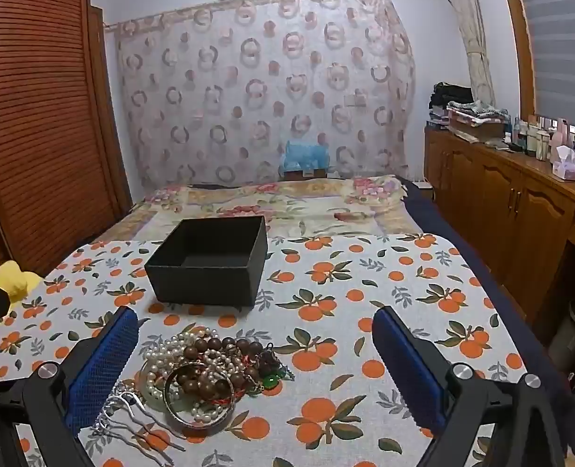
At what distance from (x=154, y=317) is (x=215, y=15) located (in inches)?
87.69

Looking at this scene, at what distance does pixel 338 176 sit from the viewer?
7.130 feet

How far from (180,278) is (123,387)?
0.463 ft

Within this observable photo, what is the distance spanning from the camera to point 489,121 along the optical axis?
1.281 m

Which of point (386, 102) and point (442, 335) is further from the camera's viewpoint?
point (386, 102)

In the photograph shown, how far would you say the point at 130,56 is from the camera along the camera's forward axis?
176.0 cm

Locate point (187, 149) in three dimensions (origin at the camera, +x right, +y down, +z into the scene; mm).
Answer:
(-780, -671, 2137)

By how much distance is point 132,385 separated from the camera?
0.222 meters

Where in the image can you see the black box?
(210, 261)

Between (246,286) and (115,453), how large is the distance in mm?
219

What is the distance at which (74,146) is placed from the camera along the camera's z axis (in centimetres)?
98.7

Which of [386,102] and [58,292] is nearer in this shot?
[58,292]

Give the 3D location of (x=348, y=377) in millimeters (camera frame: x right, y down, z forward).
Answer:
(56, 127, 232)

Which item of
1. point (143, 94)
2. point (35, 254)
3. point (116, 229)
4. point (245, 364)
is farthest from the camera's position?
point (143, 94)

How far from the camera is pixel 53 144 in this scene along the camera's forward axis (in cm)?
85.1

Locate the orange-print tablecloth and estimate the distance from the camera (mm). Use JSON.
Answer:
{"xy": [351, 289], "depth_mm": 340}

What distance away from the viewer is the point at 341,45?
1.762m

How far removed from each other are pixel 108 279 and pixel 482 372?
498 mm

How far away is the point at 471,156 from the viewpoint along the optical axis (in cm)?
142.7
